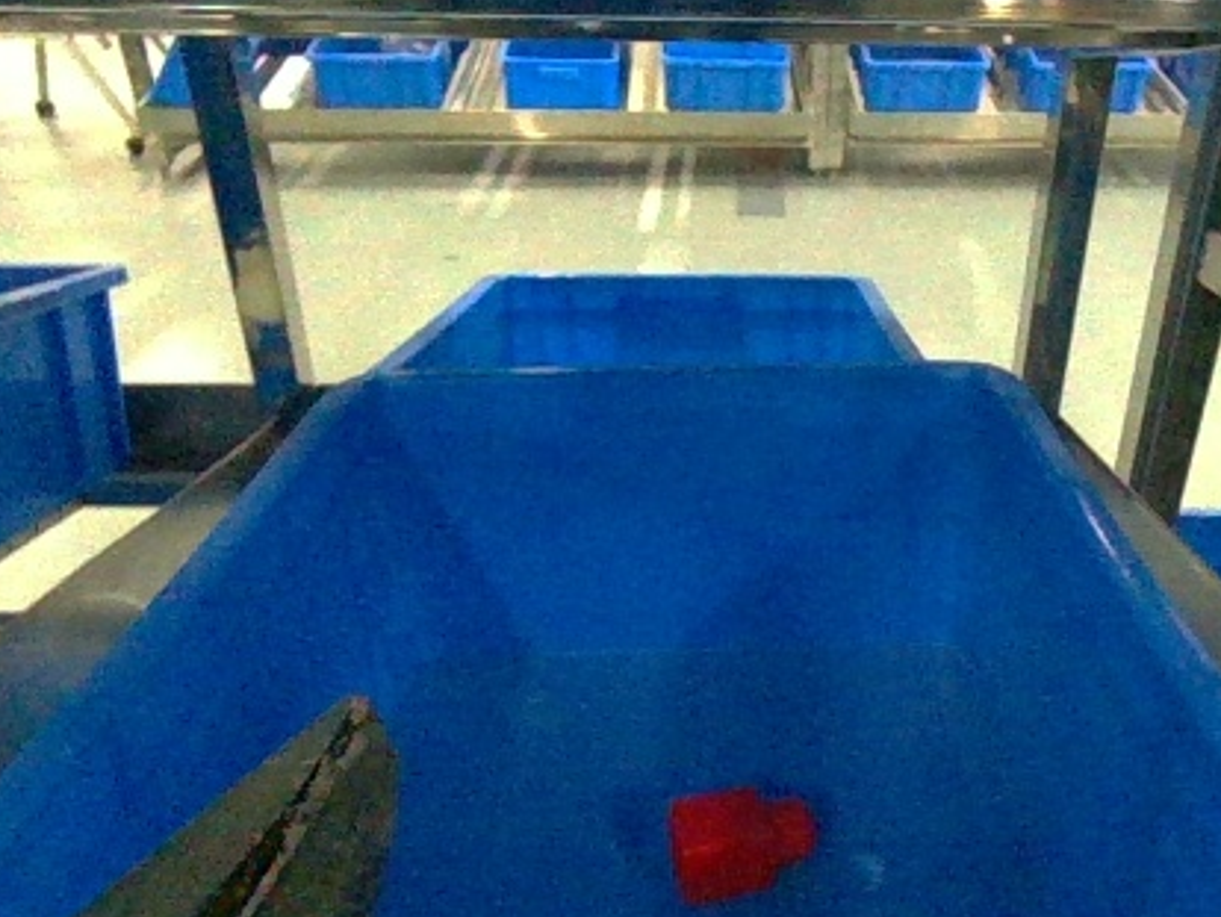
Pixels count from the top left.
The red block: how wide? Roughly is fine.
44 mm
